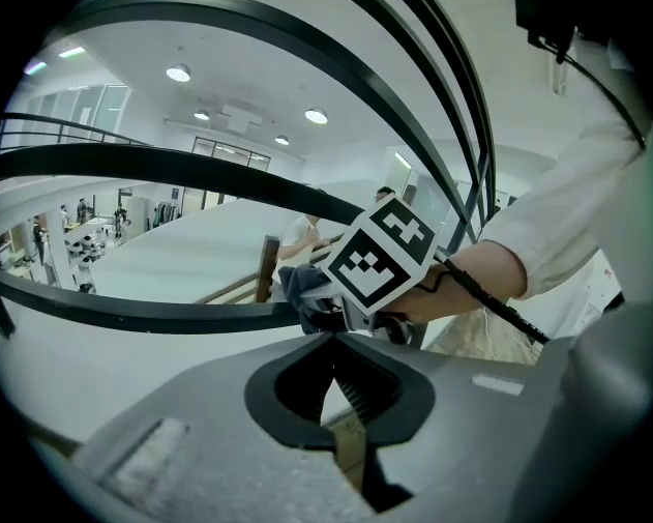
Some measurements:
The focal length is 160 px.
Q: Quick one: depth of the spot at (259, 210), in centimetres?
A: Its depth is about 150.0 cm.
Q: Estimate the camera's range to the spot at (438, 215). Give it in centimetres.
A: Close to 356.8 cm.
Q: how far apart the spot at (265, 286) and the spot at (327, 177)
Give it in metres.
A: About 4.287 m apart.
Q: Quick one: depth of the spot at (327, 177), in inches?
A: That's 185.9 in.
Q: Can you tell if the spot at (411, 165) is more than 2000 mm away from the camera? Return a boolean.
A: True
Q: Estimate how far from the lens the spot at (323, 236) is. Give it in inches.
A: About 78.8 in.
